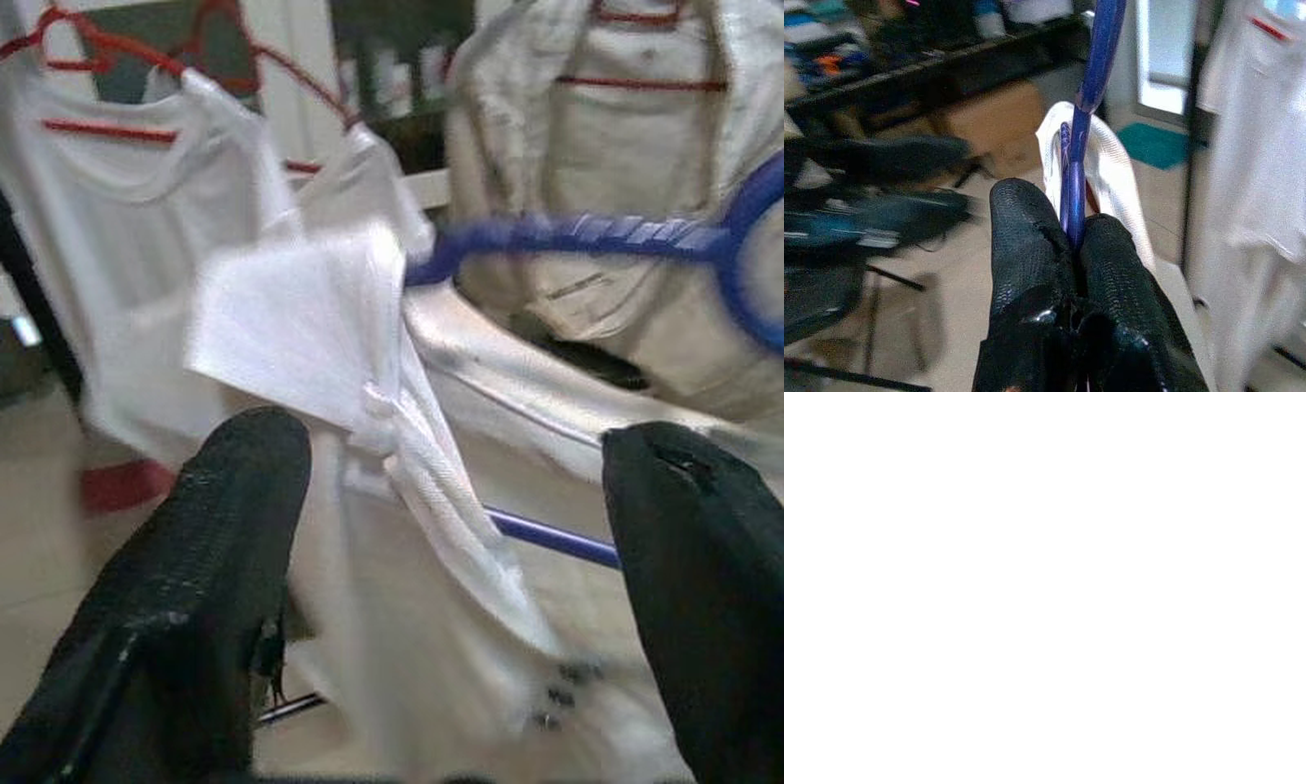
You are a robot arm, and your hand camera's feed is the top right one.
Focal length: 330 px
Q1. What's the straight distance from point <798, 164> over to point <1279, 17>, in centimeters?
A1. approx. 56.1 cm

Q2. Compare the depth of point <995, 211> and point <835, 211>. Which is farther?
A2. point <835, 211>

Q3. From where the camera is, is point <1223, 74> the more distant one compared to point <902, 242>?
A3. yes

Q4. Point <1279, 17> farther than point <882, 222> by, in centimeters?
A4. approx. 30.3 cm

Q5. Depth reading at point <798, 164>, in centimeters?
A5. approx. 14.7 cm

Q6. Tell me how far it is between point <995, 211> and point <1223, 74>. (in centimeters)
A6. approx. 65.2 cm

